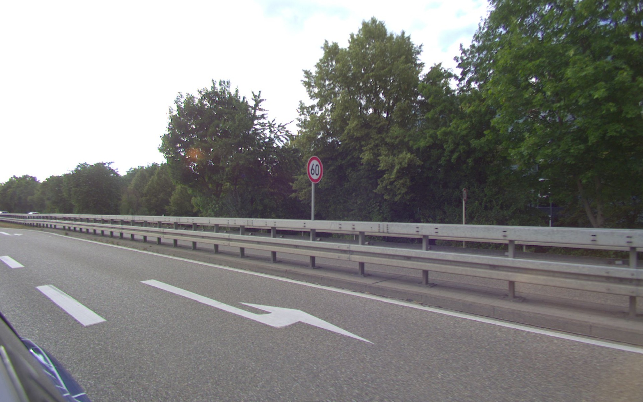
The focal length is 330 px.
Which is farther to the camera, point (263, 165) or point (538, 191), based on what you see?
point (263, 165)

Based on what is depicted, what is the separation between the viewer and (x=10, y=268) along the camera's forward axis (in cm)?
859

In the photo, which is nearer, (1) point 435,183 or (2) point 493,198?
(2) point 493,198

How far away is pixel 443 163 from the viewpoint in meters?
16.1

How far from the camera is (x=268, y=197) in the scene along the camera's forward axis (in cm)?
2722

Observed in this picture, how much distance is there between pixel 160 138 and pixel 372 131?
20840mm

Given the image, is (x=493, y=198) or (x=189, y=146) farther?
(x=189, y=146)

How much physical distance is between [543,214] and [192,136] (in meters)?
26.8

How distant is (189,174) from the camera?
29338 millimetres

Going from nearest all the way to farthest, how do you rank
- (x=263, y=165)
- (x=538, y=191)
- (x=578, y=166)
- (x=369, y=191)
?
1. (x=578, y=166)
2. (x=538, y=191)
3. (x=369, y=191)
4. (x=263, y=165)

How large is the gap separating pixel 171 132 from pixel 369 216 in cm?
1942

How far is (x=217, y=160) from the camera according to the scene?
27378 mm

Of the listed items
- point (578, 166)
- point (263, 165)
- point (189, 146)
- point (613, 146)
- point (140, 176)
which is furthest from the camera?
point (140, 176)

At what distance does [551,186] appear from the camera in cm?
1549

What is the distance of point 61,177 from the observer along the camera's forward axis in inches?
2692

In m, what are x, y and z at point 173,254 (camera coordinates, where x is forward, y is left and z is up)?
(10.37, 4.43, -1.63)

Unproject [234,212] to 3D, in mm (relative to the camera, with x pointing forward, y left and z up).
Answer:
(28373, 6984, -1014)

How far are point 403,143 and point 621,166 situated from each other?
8.86 meters

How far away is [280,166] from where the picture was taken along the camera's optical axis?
95.5 feet

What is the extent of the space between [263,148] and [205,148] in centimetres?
468

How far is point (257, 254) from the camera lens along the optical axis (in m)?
11.9

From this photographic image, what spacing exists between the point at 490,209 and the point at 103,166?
5761 cm

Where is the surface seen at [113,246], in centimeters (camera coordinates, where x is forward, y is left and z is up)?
(1363, 830, -183)
